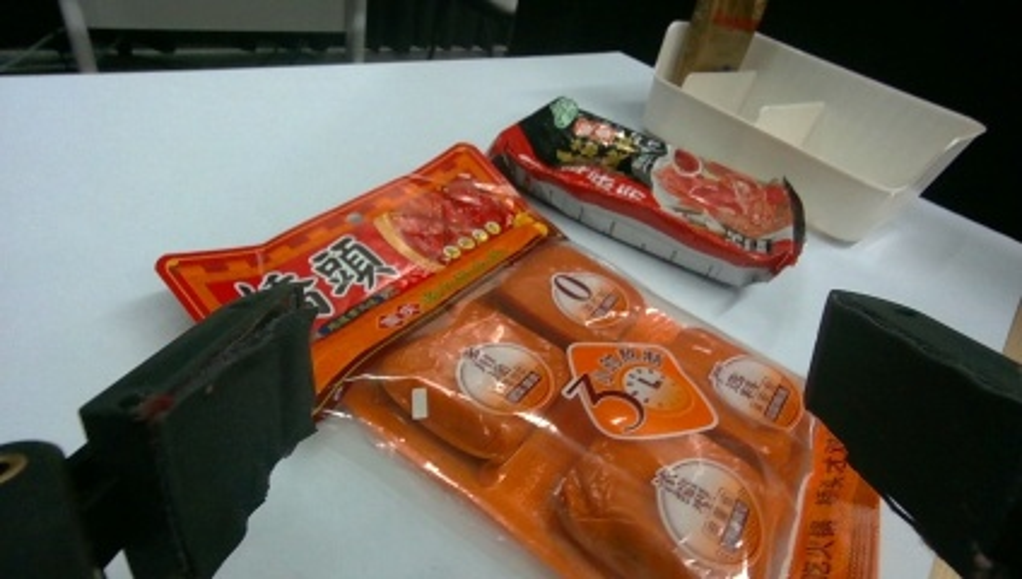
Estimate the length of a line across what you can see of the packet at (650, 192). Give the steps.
Physical size ≈ 18.9 cm
Endpoints: (500, 134), (799, 250)
Apparent size = √((799 - 500)² + (250 - 134)²) = 321 px
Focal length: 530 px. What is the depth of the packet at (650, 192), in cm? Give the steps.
Depth = focal length × physical size / apparent size = 530 × 18.9 / 321 = 31.2 cm
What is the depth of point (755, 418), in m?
0.201
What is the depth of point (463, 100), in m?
0.450
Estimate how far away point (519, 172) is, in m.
0.322
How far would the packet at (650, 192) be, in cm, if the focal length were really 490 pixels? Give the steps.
Depth = focal length × physical size / apparent size = 490 × 18.9 / 321 = 28.9 cm
